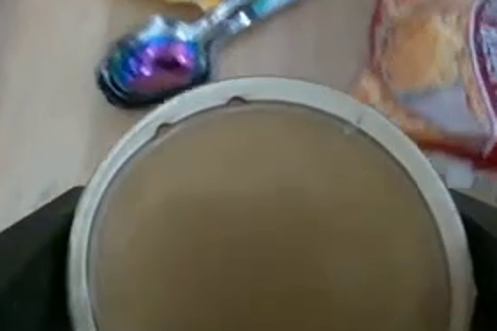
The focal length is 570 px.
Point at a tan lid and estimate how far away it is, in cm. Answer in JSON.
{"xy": [268, 242], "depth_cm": 8.5}
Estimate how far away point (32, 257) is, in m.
0.075
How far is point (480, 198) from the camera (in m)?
0.210
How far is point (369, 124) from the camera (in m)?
0.088
